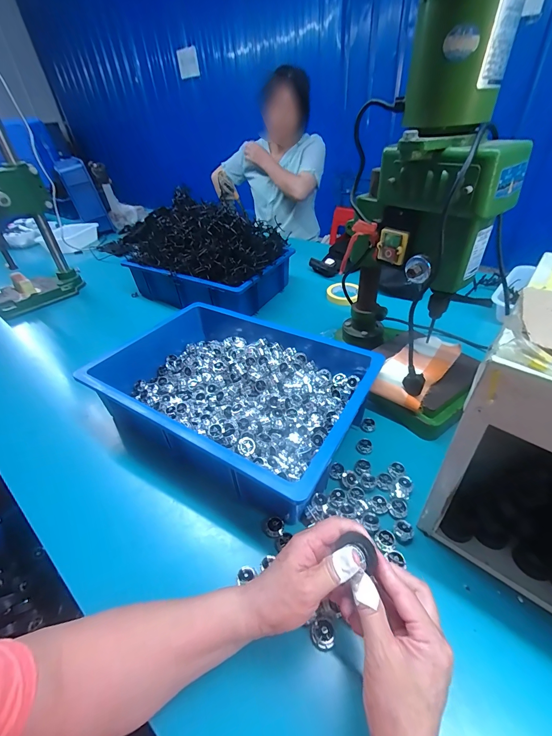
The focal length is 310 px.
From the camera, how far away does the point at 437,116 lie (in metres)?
0.401

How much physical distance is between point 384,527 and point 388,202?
0.476m

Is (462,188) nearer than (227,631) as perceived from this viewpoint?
No

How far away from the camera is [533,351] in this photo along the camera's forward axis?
0.238 meters

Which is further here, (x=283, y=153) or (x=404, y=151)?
(x=283, y=153)

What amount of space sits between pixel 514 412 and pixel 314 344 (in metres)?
0.383

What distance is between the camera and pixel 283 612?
0.909ft

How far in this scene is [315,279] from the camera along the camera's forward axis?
1.034 metres

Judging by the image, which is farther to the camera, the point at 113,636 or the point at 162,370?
the point at 162,370

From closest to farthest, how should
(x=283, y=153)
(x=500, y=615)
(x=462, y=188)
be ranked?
(x=500, y=615) → (x=462, y=188) → (x=283, y=153)

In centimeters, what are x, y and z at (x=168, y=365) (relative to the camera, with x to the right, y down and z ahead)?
(-22.9, -0.6, 66.0)

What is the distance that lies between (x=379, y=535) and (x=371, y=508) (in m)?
0.034

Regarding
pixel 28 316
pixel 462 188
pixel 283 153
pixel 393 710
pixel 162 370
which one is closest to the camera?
pixel 393 710

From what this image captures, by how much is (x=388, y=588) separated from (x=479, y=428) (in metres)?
0.168

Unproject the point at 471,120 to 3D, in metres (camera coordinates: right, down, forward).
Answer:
(0.251, -0.318, 0.400)

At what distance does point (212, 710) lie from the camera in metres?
0.307

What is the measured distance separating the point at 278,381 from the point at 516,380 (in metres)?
0.342

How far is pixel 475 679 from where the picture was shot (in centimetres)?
30.7

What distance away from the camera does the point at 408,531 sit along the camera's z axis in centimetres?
40.0

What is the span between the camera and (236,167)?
163.5 cm

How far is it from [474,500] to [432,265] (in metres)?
0.338

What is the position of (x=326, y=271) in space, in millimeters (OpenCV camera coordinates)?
(167, -321, 1035)

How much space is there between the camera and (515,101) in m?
0.406
